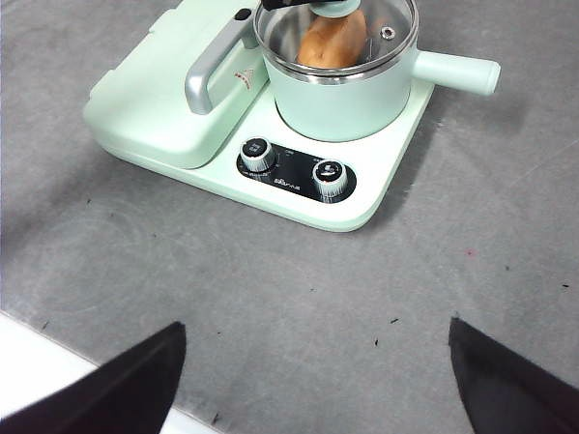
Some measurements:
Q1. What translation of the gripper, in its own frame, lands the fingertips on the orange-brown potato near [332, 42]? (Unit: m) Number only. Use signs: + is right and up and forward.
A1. 0.014, 0.089, 0.362

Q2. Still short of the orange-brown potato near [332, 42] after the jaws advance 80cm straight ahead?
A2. no

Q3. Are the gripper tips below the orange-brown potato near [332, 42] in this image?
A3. yes

